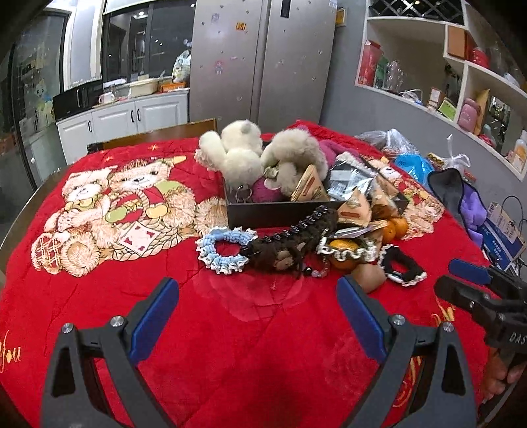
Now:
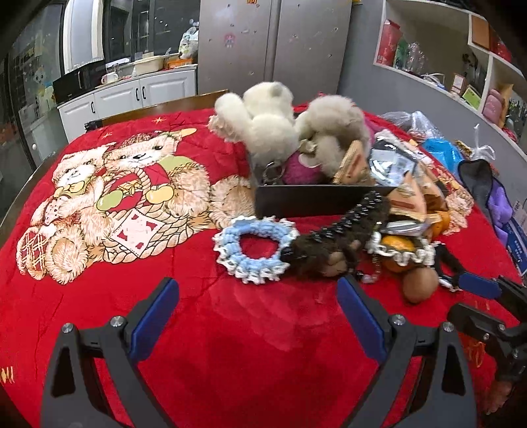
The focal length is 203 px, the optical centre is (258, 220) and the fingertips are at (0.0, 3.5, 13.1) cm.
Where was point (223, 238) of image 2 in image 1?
[203, 242]
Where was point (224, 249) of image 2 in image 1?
[203, 249]
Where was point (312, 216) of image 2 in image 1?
[272, 226]
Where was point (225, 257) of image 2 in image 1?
[204, 255]
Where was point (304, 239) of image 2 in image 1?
[258, 241]
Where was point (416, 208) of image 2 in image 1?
[361, 217]
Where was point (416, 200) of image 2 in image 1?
[362, 210]
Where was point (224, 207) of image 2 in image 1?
[205, 221]
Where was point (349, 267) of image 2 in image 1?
[296, 263]
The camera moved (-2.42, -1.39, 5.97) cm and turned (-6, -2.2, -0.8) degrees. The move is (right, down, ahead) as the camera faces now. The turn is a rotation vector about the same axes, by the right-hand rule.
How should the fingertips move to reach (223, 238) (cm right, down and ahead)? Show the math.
Same point in image 1: (203, 242)
Lens distortion: small
With the camera's turn undone = (203, 242) rotated by (6, 2.2, 0.8) degrees = (211, 220)
Disparity in y = 220 - 238 = -18 px
Pixels from centre = 220 - 220 = 0 px
Depth = (focal length * move down - pixels from centre * move ahead) / disparity = (203 * (-1.39) - 0 * 5.97) / (-18) = (-282.17 - 0) / (-18) = -282.17 / (-18) = 15.7 cm
Right of the camera = (x - centre x) * depth / focal length = (223 - 258) * 15.7 / 203 = -2.7 cm
Down from the camera = (y - centre y) * depth / focal length = (238 - 220) * 15.7 / 203 = 1.4 cm
From the fingertips = (right, down, depth) - fingertips = (-2.7, 1.4, 15.7) - (0.0, 3.5, 13.1) = (-2.7, -2.1, 2.6) cm
Would the fingertips close on that exact spot? no
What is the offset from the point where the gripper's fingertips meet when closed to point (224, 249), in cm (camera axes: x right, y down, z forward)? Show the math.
Same point in image 1: (203, 249)
Lens distortion: small
With the camera's turn undone = (203, 249) rotated by (6, 2.2, 0.8) degrees = (212, 227)
Disparity in y = 227 - 249 = -22 px
Pixels from centre = 227 - 220 = 7 px
Depth = (focal length * move down - pixels from centre * move ahead) / disparity = (203 * (-1.39) - 7 * 5.97) / (-22) = (-282.17 - 41.79) / (-22) = -323.96 / (-22) = 14.7 cm
Right of the camera = (x - centre x) * depth / focal length = (224 - 258) * 14.7 / 203 = -2.5 cm
Down from the camera = (y - centre y) * depth / focal length = (249 - 220) * 14.7 / 203 = 2.1 cm
From the fingertips = (right, down, depth) - fingertips = (-2.5, 2.1, 14.7) - (0.0, 3.5, 13.1) = (-2.5, -1.4, 1.6) cm
Would the fingertips close on that exact spot? no
